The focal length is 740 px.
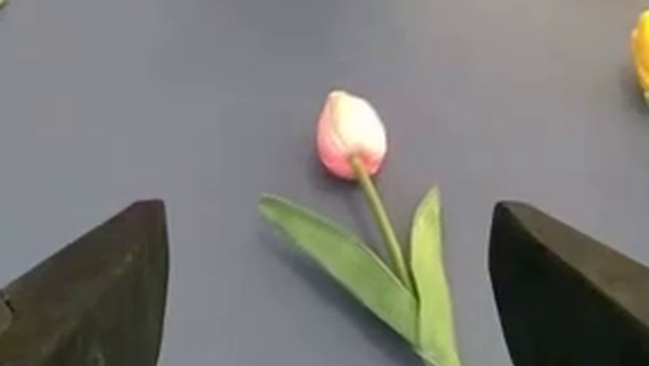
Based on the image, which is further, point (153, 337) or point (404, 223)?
point (404, 223)

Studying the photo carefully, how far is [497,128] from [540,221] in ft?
0.869

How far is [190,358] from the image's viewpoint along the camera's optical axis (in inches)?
10.80

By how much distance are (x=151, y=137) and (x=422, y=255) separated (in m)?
0.157

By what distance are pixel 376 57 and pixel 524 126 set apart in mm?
92

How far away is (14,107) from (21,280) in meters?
0.350

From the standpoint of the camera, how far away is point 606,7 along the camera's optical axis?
428 mm

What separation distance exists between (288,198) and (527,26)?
0.608ft

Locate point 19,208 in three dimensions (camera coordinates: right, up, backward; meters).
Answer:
(-0.142, -0.012, -0.334)

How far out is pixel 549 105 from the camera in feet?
1.209

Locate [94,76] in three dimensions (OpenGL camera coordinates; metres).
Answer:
(-0.132, 0.061, -0.409)

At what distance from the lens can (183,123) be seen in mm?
373

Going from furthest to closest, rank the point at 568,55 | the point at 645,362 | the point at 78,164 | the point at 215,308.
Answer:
the point at 568,55
the point at 78,164
the point at 215,308
the point at 645,362

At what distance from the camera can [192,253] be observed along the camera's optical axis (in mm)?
310

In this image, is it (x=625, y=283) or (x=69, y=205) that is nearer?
(x=625, y=283)

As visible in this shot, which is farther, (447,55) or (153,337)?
(447,55)

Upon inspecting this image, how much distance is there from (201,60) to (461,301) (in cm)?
21.0

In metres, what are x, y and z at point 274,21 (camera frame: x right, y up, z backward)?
(-0.031, 0.099, -0.440)

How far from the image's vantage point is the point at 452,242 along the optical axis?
308 mm

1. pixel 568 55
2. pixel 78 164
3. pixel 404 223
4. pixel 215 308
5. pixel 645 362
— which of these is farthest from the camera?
pixel 568 55

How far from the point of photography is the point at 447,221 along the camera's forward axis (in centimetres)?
31.6

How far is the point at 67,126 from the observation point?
1.237ft

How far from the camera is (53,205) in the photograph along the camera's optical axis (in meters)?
0.334
